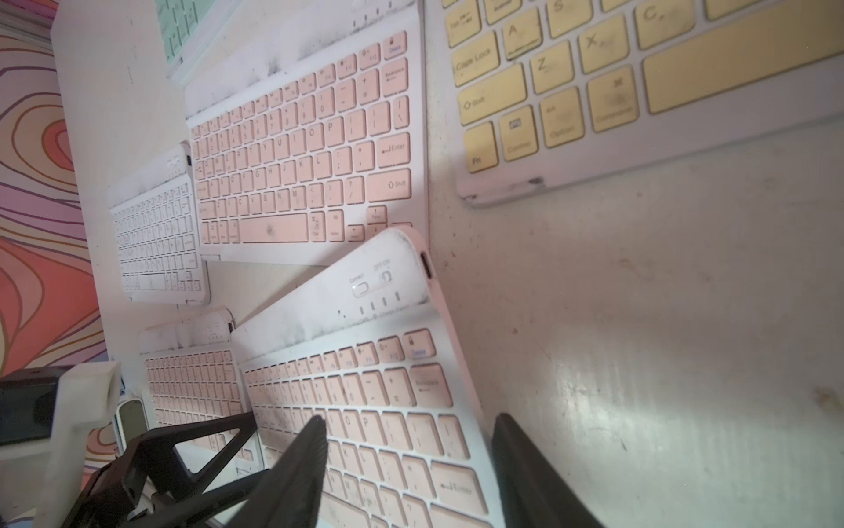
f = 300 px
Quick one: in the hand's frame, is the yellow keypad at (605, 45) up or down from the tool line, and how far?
10.7 cm up
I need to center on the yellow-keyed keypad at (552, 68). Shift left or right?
Right
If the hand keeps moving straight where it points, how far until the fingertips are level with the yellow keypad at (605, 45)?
Approximately 7.5 cm
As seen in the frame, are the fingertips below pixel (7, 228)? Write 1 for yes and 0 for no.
1
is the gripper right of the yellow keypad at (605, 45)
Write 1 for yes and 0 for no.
0
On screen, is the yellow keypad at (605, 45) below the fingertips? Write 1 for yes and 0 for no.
0
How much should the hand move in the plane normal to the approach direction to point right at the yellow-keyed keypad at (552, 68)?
5.9 cm to the right, then 10.1 cm up
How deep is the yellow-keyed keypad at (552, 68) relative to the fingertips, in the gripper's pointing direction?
Approximately 8.2 cm
